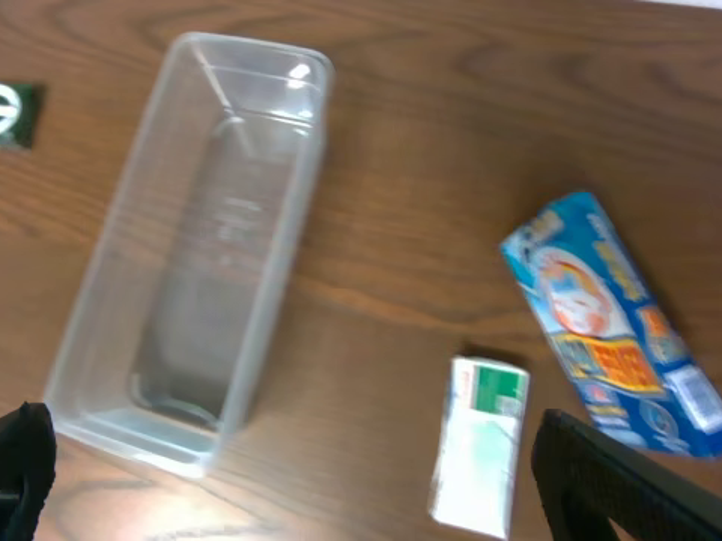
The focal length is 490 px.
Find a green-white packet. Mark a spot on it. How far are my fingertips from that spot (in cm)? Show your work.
Where the fingertips would meet: pixel (290, 447), depth ~ 9.5 cm
Green-white packet: pixel (471, 498), depth ~ 35.0 cm
Ahead = object depth - fingertip depth = 35.0 - 9.5 = 25.5 cm
Right of the fingertips ~ 13.0 cm
Down from the fingertips ~ 13.1 cm
Straight-line distance = sqrt(ahead**2 + right**2 + down**2) = sqrt(25.5**2 + 13.0**2 + 13.1**2) = 31.5 cm
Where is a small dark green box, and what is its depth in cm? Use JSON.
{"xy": [0, 110], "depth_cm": 48.1}
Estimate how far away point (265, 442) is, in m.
0.405
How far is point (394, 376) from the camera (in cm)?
40.3
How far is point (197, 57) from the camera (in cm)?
39.9
